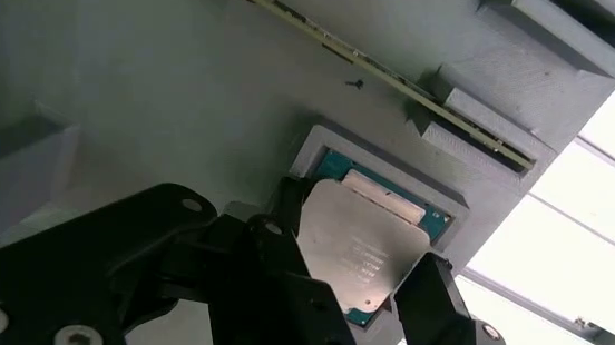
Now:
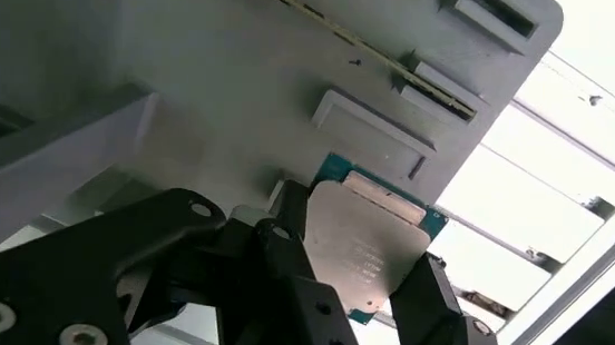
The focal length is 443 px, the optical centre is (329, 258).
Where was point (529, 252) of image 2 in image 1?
[579, 321]
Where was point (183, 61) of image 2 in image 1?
[109, 85]
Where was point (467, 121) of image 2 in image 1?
[520, 174]
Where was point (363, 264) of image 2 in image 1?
moved
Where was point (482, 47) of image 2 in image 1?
[539, 63]
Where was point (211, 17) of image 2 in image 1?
[143, 21]
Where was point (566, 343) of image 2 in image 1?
out of view
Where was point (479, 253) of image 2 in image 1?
[517, 326]
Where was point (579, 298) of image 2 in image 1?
out of view
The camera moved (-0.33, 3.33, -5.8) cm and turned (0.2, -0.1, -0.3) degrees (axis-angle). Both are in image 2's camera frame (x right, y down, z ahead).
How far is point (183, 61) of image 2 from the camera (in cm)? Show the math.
In image 1: (109, 85)
Lens distortion: small
Corrected for the turn = (109, 85) rotated by (-0.2, 0.1, 0.3) degrees = (111, 86)
Disparity in x = 111 − 183 = -72 px
Pixels from centre = 111 − 329 = -218 px
Depth = (focal length × move right − pixels from centre × move ahead) / disparity = (443 × (-0.33) − (-218) × (-5.8)) / (-72) = (-146.19 − 1264.4) / (-72) = -1410.59 / (-72) = 19.6 cm
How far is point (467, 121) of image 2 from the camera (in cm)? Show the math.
In image 1: (520, 174)
Lens distortion: small
Corrected for the turn = (520, 174) rotated by (-0.2, 0.1, 0.3) degrees = (521, 177)
Disparity in y = 177 − 121 = 56 px
Pixels from centre = 177 − 258 = -81 px
Depth = (focal length × move down − pixels from centre × move ahead) / disparity = (443 × 3.33 − (-81) × (-5.8)) / 56 = (1475.19 − 469.8) / 56 = 1005.39 / 56 = 18.0 cm
